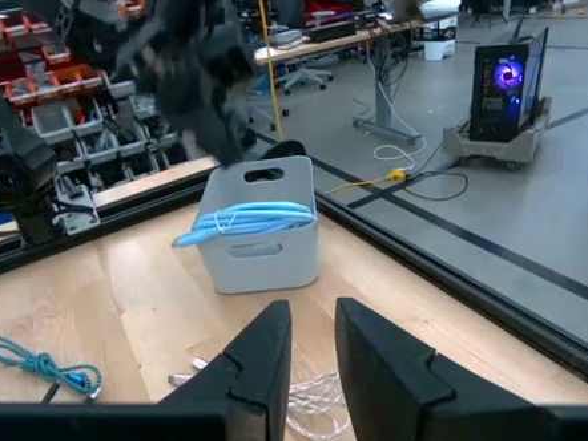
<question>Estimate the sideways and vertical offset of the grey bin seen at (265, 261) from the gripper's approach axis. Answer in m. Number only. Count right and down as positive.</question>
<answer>[-0.015, 0.118]</answer>
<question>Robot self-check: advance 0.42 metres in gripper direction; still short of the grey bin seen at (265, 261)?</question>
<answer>Nope</answer>
